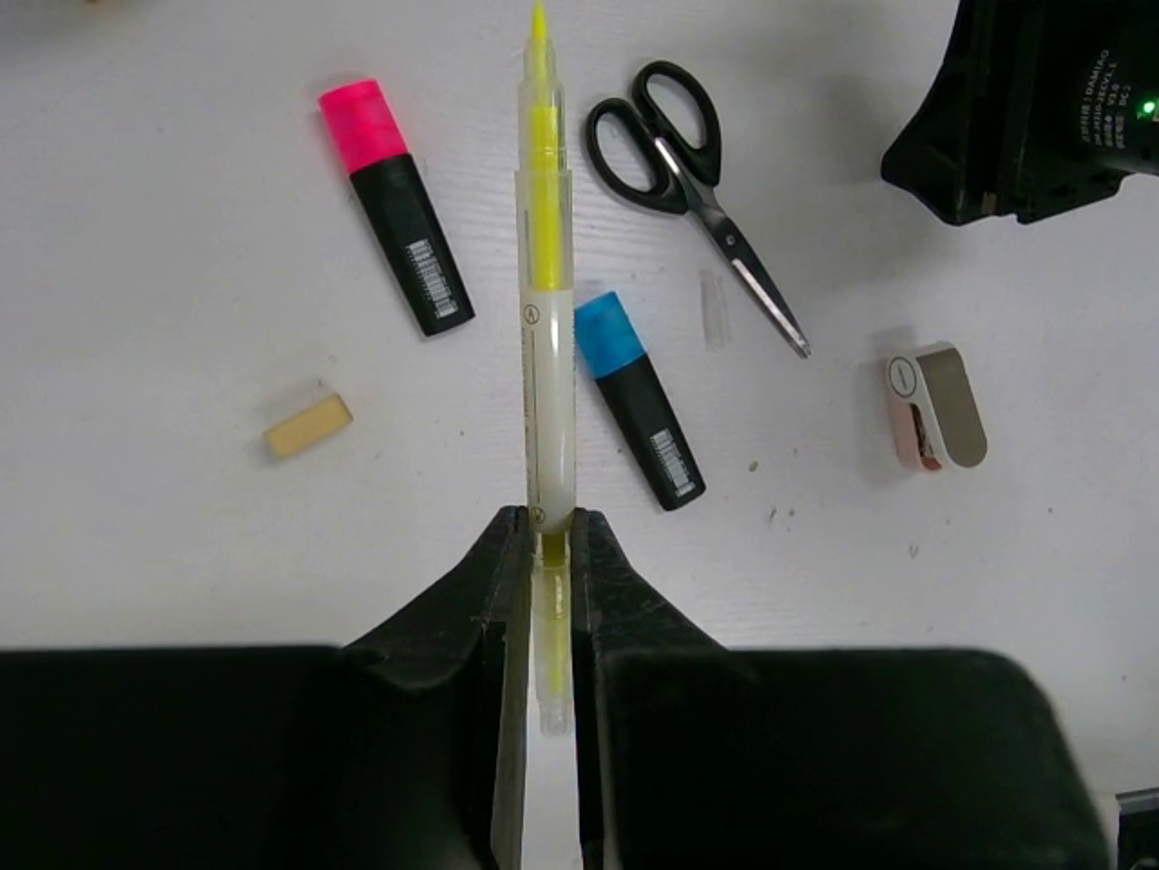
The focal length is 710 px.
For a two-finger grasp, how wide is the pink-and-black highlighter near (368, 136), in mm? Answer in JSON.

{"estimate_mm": 25}

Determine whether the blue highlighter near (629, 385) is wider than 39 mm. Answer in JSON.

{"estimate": false}

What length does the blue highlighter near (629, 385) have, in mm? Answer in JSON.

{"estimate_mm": 102}

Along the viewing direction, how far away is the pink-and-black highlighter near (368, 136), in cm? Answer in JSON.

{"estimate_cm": 28}

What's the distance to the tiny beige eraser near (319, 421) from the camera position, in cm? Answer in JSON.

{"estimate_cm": 28}

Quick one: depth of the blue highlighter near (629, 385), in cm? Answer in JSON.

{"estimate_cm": 32}

